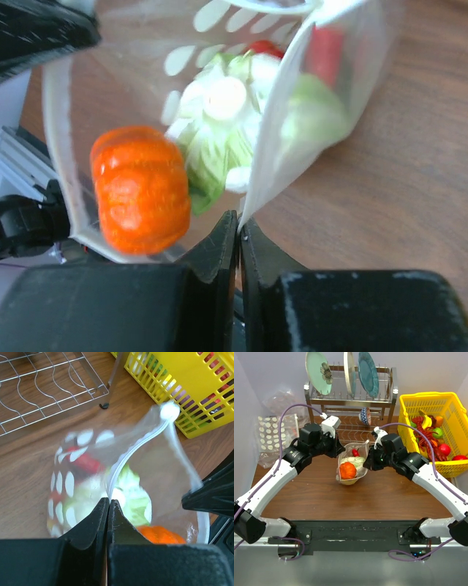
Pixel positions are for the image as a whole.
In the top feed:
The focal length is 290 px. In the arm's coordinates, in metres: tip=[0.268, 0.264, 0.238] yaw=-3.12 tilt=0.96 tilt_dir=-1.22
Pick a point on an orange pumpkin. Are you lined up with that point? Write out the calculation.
Orange pumpkin: at (139, 187)
Going straight down, the gripper lands at: (316, 196)
Error right in the picture ≈ -0.046 m
Error up in the picture ≈ 0.014 m
Picture right, in the arm's axes = (cos(yaw), sin(yaw)) = (cos(-3.12), sin(-3.12)) = (-1.000, -0.022)
Picture up, in the arm's axes = (-sin(yaw), cos(yaw)) = (0.022, -1.000)
Move = error right * picture right + error up * picture up = -0.046 * (-1.000, -0.022) + 0.014 * (0.022, -1.000) = (0.046, -0.013) m
New position = tip + move = (0.268, 0.264) + (0.046, -0.013) = (0.314, 0.251) m
Distance to move = sqrt(0.046^2 + (-0.013)^2) = 0.048 m
Lined up (within 0.02 m)? 0.048 >= 0.02, so no
